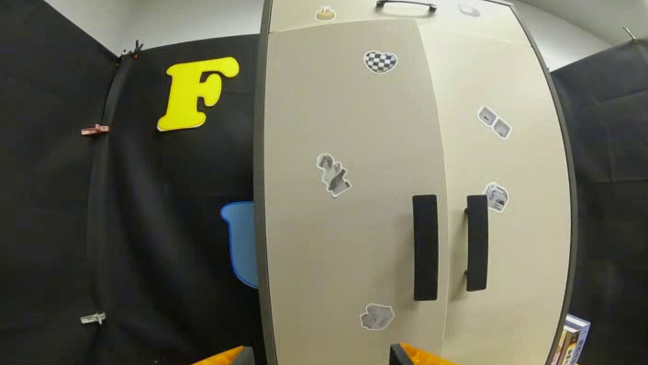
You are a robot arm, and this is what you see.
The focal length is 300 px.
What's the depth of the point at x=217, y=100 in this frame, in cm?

It's about 97 centimetres away.

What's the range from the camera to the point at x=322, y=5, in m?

Looks like 0.48 metres.

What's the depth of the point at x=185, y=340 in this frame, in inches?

It's 32 inches away.

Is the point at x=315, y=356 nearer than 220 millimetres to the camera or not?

no

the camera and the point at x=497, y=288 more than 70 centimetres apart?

no

